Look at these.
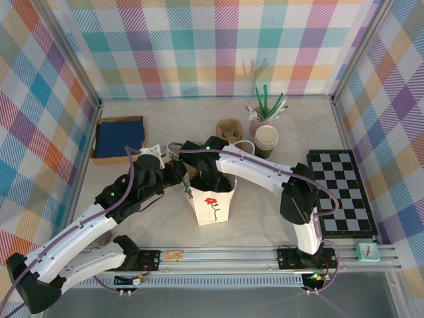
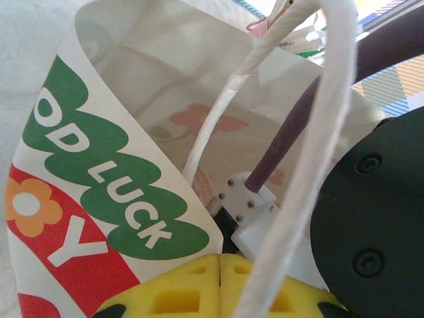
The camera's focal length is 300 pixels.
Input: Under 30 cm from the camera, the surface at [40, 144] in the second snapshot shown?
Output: Yes.
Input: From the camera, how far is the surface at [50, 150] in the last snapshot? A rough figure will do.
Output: About 11 cm.
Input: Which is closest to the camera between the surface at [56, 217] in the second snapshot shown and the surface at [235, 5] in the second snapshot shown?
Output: The surface at [56, 217] in the second snapshot shown.
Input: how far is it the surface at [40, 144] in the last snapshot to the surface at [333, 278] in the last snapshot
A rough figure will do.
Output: About 11 cm.
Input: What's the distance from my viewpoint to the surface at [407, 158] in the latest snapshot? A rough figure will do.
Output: About 7 cm.
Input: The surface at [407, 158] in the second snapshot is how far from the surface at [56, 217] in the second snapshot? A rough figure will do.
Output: About 12 cm.
